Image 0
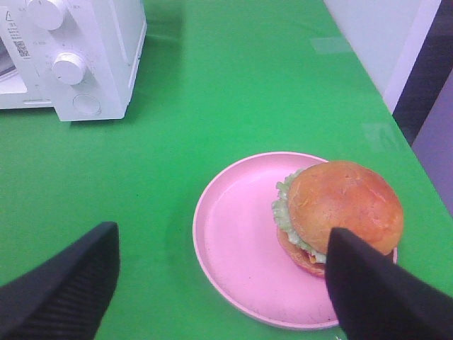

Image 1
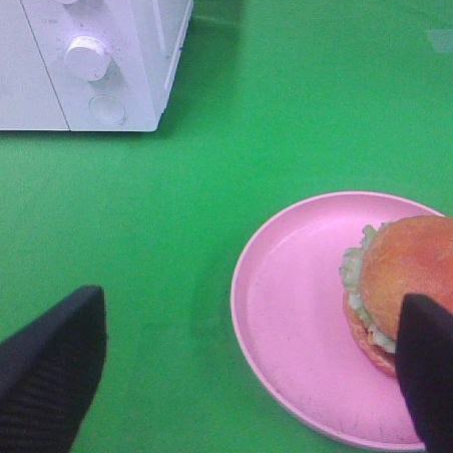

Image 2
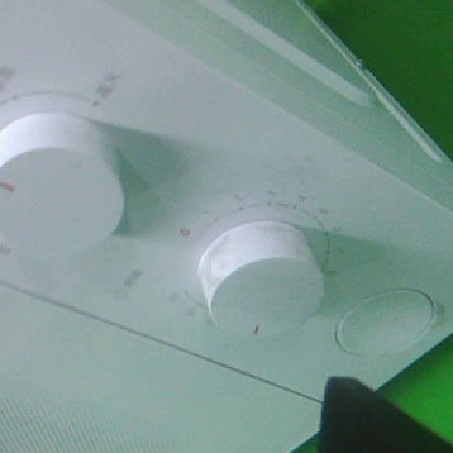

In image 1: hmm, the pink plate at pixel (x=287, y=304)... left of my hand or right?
Right, I think.

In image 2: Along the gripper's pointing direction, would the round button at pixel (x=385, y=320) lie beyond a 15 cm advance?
No.

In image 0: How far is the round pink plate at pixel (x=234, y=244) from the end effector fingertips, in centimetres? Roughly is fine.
28 cm, roughly.

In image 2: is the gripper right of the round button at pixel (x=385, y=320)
No.

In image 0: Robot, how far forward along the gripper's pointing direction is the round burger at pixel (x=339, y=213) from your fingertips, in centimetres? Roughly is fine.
Something like 17 cm.

